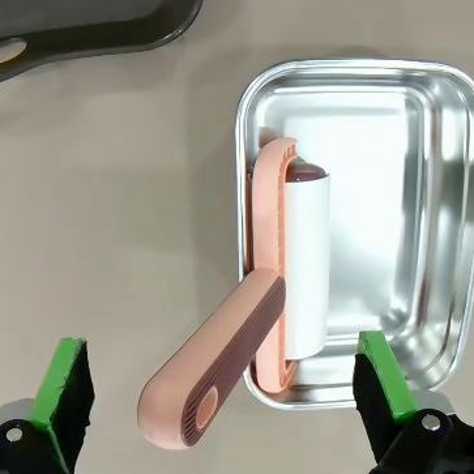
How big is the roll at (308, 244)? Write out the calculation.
Real span ≈ 10.5 cm
Edge pixels: (308, 163), (308, 357)
Span in pixels = 357 - 163 = 194 px
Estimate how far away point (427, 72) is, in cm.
20.5
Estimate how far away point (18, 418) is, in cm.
10.4
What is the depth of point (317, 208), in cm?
22.8
